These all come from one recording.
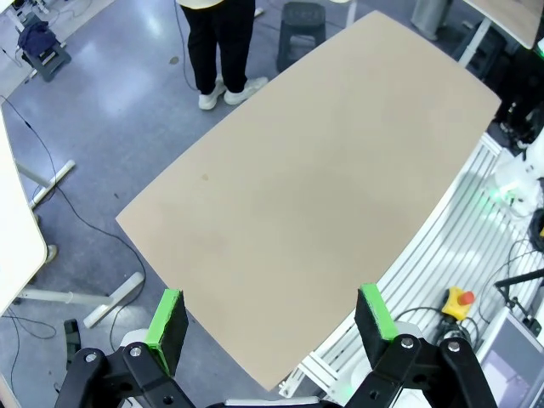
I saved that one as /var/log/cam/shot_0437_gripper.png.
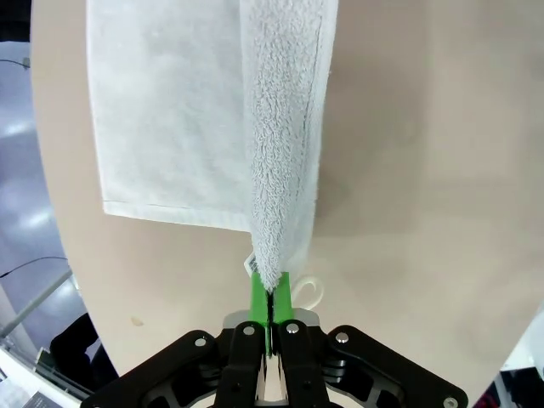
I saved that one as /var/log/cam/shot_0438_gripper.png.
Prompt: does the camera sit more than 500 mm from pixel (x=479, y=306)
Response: no

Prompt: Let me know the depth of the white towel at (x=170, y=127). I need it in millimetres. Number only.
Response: 251

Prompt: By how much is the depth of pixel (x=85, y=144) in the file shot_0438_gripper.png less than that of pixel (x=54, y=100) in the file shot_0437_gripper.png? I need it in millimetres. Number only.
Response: 1808

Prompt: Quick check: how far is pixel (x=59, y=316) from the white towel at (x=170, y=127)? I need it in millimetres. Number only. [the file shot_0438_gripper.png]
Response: 2645

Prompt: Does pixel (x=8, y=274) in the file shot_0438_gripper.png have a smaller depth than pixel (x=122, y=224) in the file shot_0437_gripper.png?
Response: no

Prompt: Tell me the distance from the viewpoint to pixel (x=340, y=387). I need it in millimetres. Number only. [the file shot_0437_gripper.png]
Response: 734

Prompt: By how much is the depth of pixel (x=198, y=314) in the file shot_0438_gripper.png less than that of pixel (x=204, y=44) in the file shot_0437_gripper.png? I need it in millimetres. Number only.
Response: 1104

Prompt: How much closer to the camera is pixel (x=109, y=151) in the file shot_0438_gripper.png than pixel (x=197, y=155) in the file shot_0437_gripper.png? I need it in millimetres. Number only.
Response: 549

